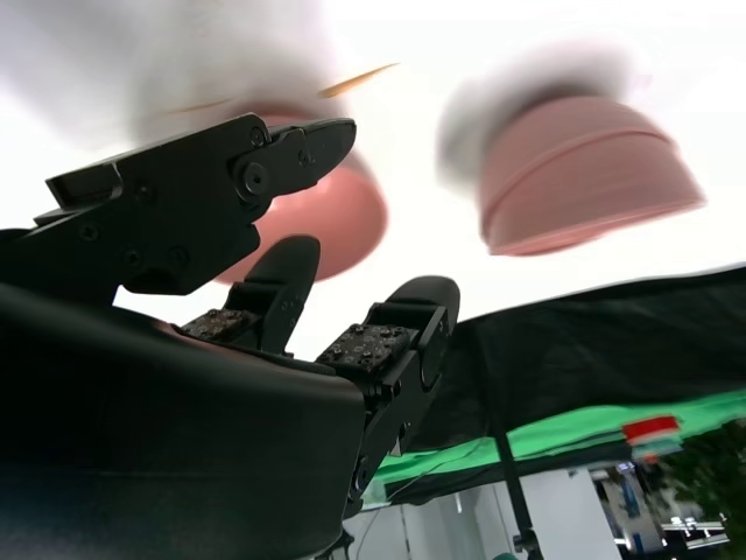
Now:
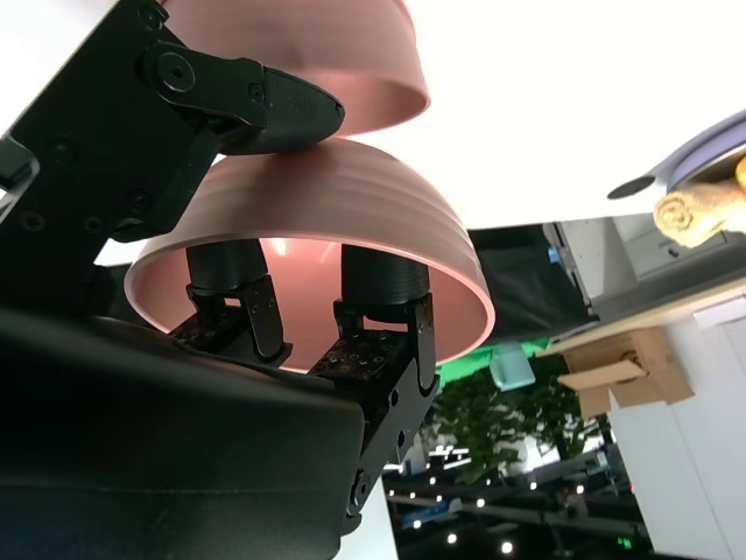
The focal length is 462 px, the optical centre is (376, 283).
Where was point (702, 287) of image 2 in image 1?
out of view
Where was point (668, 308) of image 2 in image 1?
out of view
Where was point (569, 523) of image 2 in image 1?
out of view
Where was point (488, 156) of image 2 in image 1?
[711, 203]
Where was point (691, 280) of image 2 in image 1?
out of view
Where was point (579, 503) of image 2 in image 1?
out of view
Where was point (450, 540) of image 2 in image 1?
out of view
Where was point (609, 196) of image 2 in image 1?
out of view
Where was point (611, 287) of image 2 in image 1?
out of view
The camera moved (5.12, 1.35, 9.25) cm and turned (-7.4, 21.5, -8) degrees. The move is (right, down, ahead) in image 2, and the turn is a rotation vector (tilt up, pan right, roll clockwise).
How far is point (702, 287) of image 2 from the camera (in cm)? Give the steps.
In image 1: out of view, so can't triangulate
Estimated depth ~ 177.7 cm
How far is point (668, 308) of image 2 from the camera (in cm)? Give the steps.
In image 1: out of view, so can't triangulate
Estimated depth ~ 182.2 cm
